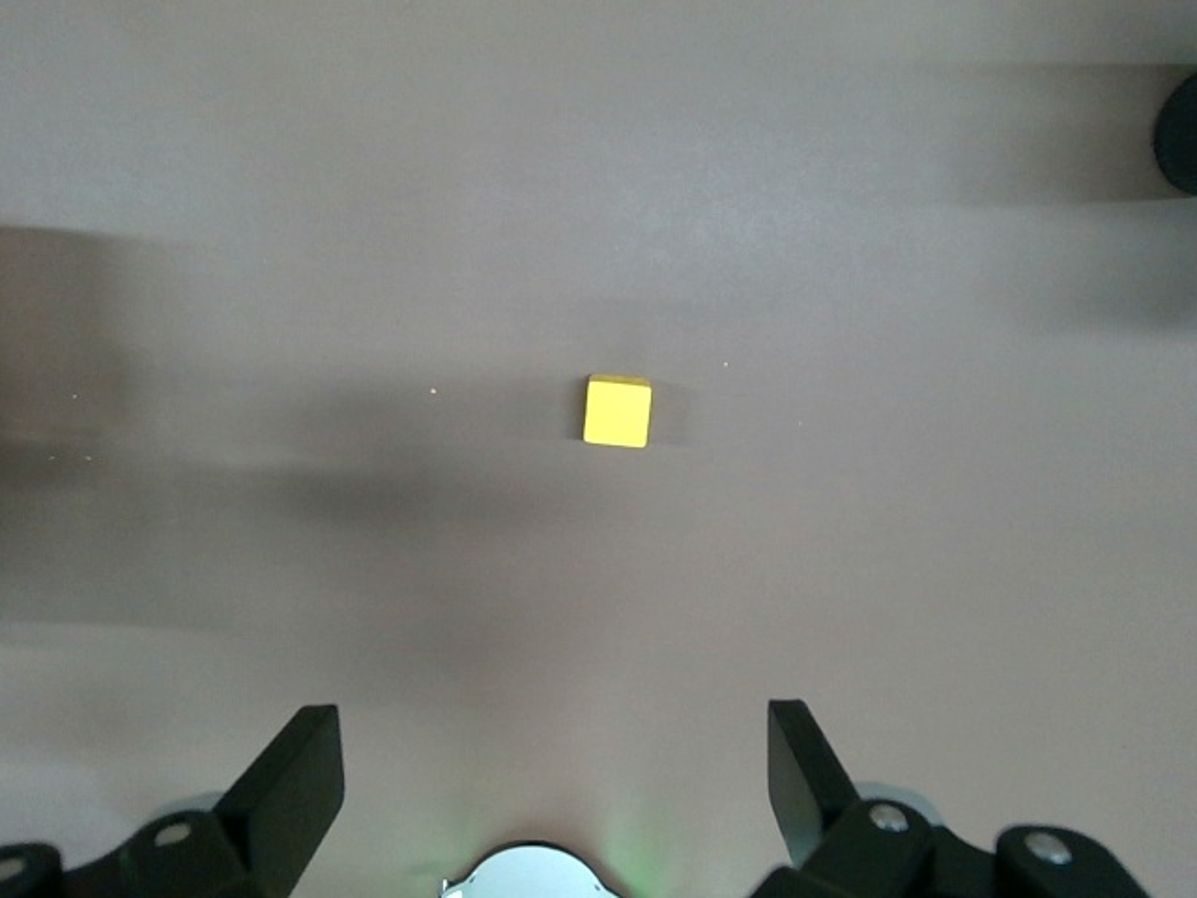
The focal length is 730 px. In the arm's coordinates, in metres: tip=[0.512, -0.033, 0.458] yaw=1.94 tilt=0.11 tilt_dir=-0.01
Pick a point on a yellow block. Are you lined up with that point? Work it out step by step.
Yellow block: at (618, 401)
Going straight down, the gripper lands at: (604, 416)
Gap right in the image ~ 0.011 m
Gap up in the image ~ 0.011 m
Image right, in the arm's axes = (cos(yaw), sin(yaw)) = (cos(1.94), sin(1.94)) = (-0.361, 0.933)
Image up, in the arm's axes = (-sin(yaw), cos(yaw)) = (-0.933, -0.361)
Move = gap right * image right + gap up * image up = 0.011 * (-0.361, 0.933) + 0.011 * (-0.933, -0.361) = (-0.014, 0.006) m
Target = tip + move = (0.512, -0.033) + (-0.014, 0.006) = (0.498, -0.027) m
Length of the move = sqrt((-0.014)**2 + 0.006**2) = 0.015 m
Lined up (within 0.02 m)? 0.015 < 0.02, so yes
